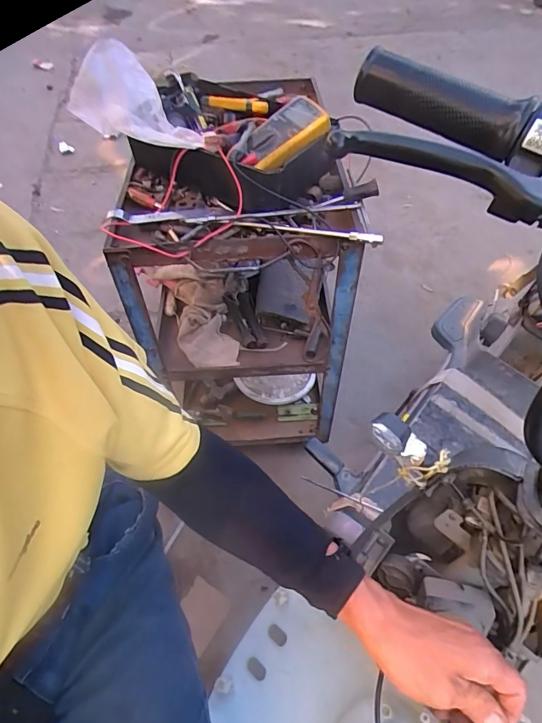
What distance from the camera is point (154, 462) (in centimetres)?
40.8

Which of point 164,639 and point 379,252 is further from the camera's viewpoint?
point 379,252

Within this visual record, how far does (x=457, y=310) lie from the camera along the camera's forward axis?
1.178m

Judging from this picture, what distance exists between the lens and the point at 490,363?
0.970 meters

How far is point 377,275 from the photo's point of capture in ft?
5.311

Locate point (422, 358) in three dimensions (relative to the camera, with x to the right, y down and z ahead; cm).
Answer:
(48.5, -0.8, 139.4)

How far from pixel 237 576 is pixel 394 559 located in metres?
0.637

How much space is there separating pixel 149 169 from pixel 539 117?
0.646m

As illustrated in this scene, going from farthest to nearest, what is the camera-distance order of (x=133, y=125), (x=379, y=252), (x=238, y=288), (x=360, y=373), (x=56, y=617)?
1. (x=379, y=252)
2. (x=360, y=373)
3. (x=238, y=288)
4. (x=133, y=125)
5. (x=56, y=617)

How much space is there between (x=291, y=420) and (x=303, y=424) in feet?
0.113

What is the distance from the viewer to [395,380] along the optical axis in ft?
4.465

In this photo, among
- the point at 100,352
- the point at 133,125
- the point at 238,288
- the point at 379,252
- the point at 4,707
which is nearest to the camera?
the point at 100,352

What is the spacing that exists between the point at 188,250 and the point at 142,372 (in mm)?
318

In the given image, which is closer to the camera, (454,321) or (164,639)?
(164,639)

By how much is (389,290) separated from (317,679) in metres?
1.310

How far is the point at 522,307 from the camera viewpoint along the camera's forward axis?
0.896 meters

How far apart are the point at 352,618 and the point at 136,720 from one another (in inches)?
9.15

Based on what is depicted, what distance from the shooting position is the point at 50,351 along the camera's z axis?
0.924 ft

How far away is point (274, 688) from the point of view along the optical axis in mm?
519

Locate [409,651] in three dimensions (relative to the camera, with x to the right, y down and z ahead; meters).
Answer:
(0.111, 0.231, 0.346)

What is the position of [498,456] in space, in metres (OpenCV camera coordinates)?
(0.227, 0.095, 0.435)

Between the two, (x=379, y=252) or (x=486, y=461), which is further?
(x=379, y=252)

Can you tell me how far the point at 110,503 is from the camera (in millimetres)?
537
